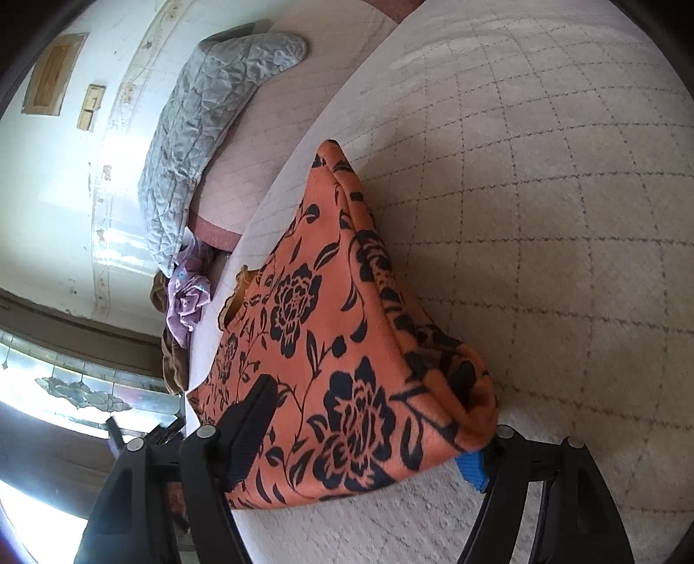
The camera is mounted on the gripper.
Identify whichever of the grey quilt near (200,117) and the quilted bed near (542,217) lies farther from the camera. grey quilt
What distance separates the grey quilt near (200,117) from the quilted bed near (542,217) in cm? 53.2
Measured from the camera, is the spot at pixel (272,511) farther than the spot at pixel (435,296)? Yes or no? yes
